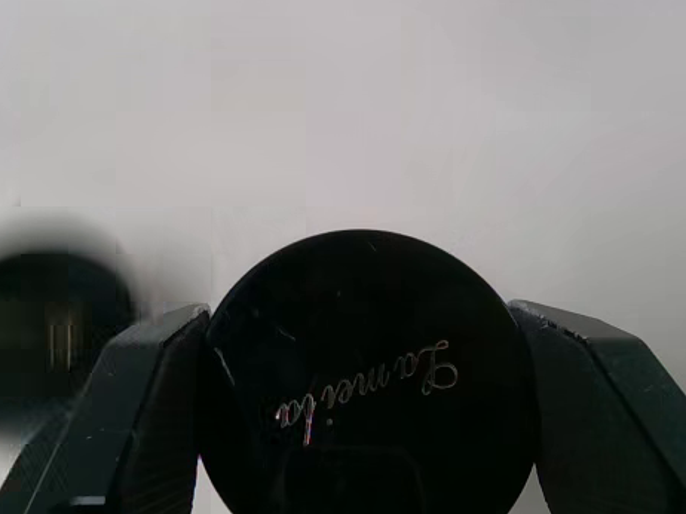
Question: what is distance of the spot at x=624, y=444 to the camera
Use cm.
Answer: 6.2 cm

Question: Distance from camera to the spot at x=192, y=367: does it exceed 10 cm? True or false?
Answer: false

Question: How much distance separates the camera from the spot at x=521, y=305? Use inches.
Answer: 3.7 in

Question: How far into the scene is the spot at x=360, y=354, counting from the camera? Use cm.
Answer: 8.2 cm

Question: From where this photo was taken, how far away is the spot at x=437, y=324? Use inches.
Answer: 3.3 in

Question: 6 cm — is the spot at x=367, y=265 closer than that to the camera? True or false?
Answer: false

